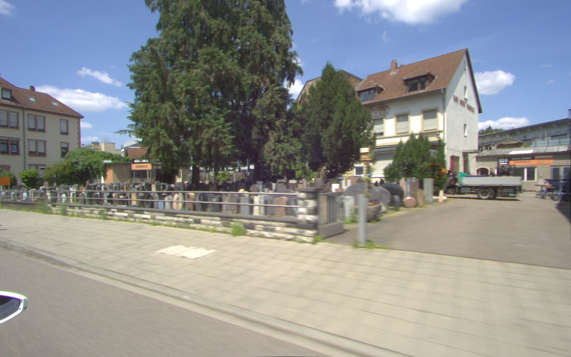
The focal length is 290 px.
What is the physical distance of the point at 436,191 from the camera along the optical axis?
51.2 feet

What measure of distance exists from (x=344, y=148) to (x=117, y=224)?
1284 cm

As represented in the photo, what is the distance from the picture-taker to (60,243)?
6.95 metres

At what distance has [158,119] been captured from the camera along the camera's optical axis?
13.2m

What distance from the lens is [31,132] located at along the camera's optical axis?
133 ft

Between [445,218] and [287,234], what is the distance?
5.59 meters

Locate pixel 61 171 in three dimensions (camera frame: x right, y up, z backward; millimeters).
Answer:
(-24130, 1273, -31444)

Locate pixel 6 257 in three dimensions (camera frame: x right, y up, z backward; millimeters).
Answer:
(-5879, -1481, -6141)

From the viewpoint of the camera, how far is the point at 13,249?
6.90m

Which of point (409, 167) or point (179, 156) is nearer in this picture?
point (179, 156)

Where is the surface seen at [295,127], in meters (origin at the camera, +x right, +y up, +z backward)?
(0.63, 3.51, -18.82)

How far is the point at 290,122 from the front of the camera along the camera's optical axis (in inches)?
741

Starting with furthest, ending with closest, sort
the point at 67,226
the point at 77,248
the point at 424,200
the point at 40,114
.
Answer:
the point at 40,114 > the point at 424,200 > the point at 67,226 > the point at 77,248

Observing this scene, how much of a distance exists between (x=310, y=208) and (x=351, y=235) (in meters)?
1.35

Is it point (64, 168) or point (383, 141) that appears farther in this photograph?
point (64, 168)

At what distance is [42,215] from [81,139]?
41398 mm

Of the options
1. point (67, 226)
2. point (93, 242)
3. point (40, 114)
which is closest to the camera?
point (93, 242)

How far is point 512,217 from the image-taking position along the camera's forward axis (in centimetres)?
905

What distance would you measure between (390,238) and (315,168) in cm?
1411

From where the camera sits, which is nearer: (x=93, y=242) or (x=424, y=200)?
(x=93, y=242)

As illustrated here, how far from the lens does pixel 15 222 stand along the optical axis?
34.1ft

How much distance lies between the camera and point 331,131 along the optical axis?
17.0 metres

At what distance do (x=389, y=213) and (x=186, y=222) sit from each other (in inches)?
275
